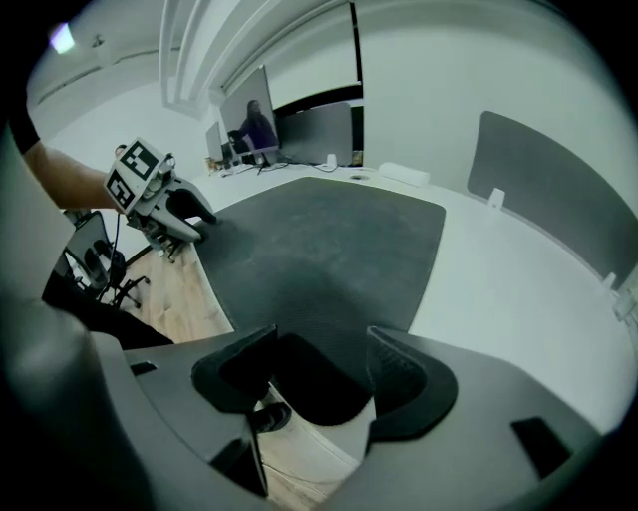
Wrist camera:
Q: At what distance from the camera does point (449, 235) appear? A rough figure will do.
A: about 20 centimetres
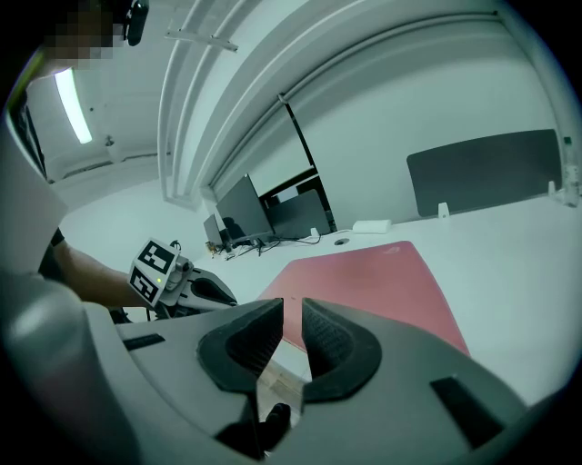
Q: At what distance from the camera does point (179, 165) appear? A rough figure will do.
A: about 144 centimetres
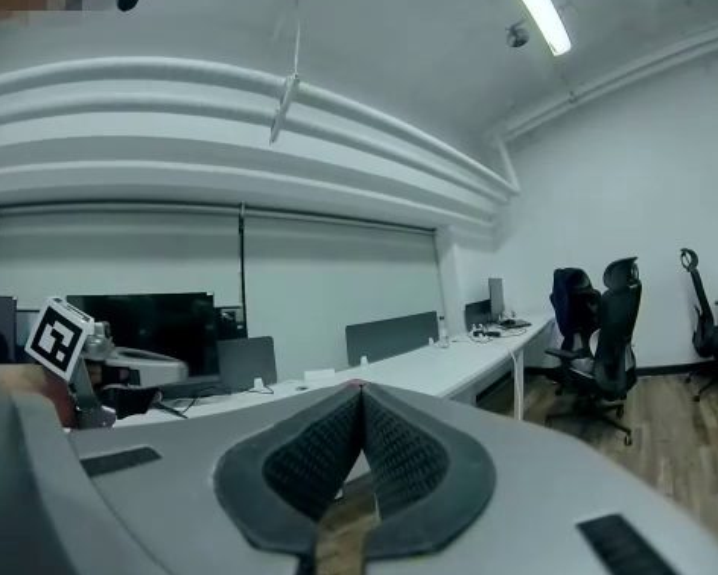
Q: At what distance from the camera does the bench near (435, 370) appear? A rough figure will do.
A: about 110 centimetres
